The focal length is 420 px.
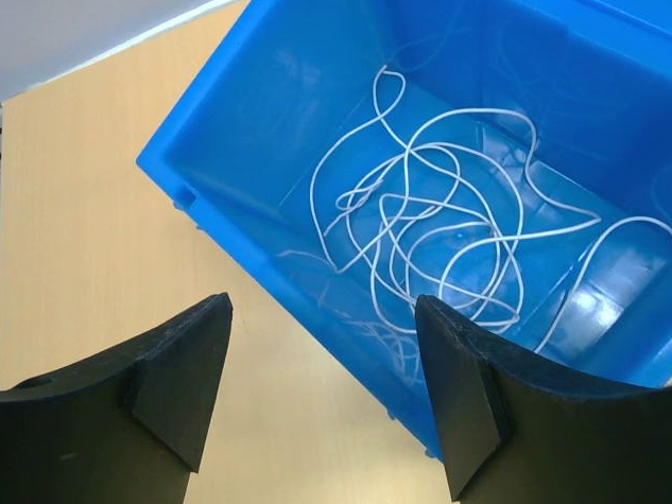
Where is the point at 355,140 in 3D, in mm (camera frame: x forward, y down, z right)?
(277, -74, 13)

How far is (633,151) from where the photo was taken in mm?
175

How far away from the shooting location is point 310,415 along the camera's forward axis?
26.5 cm

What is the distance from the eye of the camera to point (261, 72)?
204mm

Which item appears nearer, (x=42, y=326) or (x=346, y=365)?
(x=346, y=365)

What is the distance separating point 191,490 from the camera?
28.6cm

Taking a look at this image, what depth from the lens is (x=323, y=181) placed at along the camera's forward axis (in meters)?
0.28

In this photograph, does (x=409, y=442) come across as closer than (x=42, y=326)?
Yes

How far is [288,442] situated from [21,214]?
0.33 metres

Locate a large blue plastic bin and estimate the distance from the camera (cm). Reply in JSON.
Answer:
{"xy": [261, 114], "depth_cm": 22.2}

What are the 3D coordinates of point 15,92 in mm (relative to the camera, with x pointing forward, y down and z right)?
(420, -161, -325)

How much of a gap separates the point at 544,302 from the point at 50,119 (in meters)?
0.45

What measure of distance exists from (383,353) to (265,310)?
0.478ft

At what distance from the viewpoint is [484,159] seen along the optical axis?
0.816 feet

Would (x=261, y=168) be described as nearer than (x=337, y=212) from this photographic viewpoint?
Yes

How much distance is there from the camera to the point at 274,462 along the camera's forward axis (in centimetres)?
26.9

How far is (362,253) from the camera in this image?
0.861 ft

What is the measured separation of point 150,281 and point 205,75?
19.0 cm
